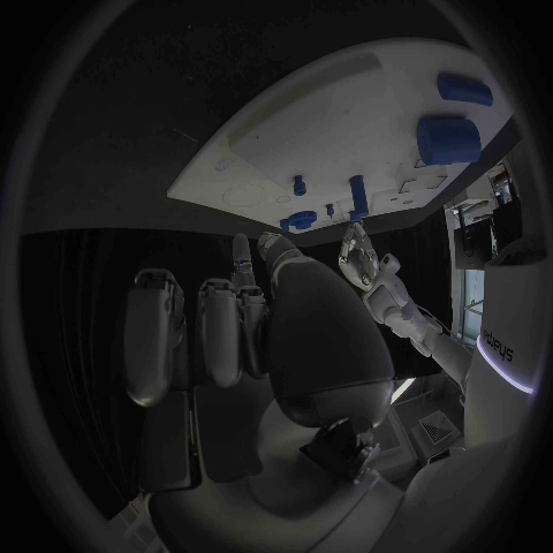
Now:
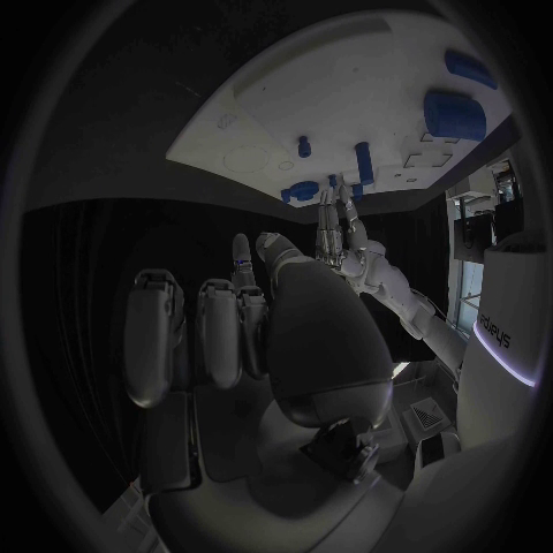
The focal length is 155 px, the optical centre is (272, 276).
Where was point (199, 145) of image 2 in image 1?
[199, 185]
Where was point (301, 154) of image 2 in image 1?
[296, 193]
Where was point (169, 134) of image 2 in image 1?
[170, 174]
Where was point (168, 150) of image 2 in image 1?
[169, 189]
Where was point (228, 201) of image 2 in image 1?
[229, 231]
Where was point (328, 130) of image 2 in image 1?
[322, 168]
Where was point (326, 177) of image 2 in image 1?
[323, 207]
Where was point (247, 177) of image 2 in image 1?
[246, 211]
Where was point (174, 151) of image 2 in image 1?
[175, 190]
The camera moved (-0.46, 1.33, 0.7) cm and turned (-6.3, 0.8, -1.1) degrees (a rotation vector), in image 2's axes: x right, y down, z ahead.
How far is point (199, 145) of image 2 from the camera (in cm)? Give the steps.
Same point in image 1: (199, 185)
Lens distortion: too large to triangulate
Depth ~ 13.5 cm
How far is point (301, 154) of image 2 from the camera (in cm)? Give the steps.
Same point in image 1: (296, 193)
Lens distortion: too large to triangulate
Depth ~ 13.6 cm
